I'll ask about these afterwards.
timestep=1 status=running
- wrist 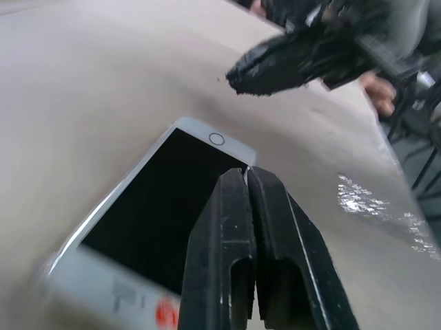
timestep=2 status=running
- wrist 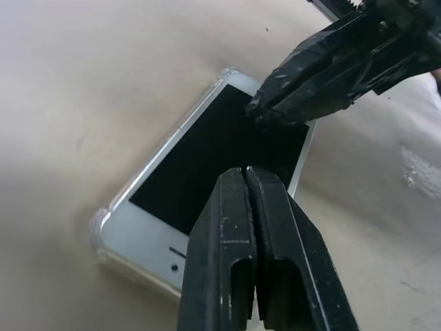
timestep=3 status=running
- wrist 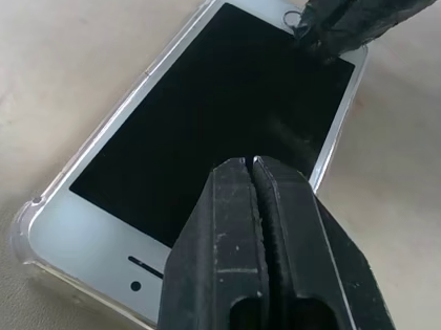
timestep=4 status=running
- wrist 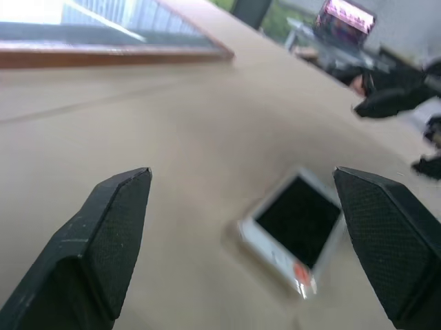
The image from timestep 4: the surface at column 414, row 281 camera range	6 centimetres
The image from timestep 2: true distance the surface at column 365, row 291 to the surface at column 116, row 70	15 centimetres
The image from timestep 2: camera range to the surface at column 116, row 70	13 centimetres
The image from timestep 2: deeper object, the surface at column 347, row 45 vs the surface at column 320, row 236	the surface at column 347, row 45
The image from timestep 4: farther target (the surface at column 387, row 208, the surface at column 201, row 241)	the surface at column 201, row 241
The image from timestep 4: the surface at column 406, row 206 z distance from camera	7 centimetres
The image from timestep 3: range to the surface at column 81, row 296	9 centimetres
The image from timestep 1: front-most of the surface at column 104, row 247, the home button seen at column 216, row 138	the surface at column 104, row 247
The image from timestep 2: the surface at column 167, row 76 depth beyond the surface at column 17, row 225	6 centimetres
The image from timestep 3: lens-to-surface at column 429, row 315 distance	12 centimetres
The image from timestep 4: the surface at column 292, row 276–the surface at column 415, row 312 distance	10 centimetres
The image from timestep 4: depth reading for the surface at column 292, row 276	15 centimetres
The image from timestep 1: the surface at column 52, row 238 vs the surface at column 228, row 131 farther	the surface at column 228, row 131
